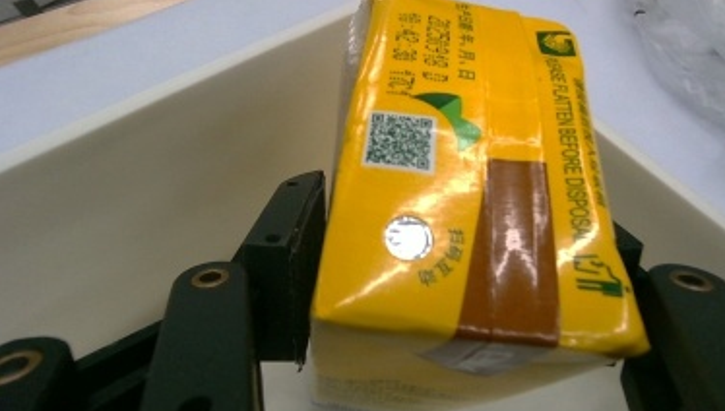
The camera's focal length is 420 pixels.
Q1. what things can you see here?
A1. a yellow drink carton, black gripper fingers, a white bin, some clear plastic

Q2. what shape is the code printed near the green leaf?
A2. square

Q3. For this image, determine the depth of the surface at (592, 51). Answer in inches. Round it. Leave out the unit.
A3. 10

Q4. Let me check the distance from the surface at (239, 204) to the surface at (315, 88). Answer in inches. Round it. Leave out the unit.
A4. 2

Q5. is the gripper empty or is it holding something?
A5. looks like it's holding something

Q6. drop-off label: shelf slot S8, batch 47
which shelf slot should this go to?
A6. S8

